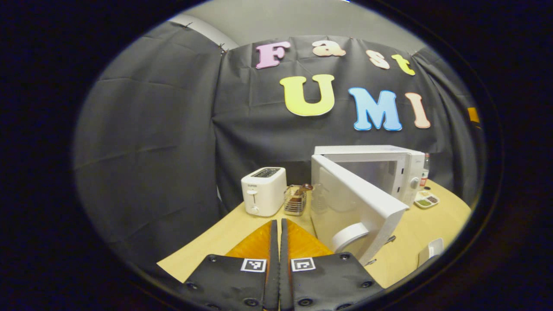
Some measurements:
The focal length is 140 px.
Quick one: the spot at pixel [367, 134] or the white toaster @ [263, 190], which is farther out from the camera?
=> The spot at pixel [367, 134]
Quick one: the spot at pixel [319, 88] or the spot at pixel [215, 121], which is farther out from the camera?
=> The spot at pixel [215, 121]
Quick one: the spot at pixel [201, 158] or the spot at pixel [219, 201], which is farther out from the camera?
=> The spot at pixel [219, 201]
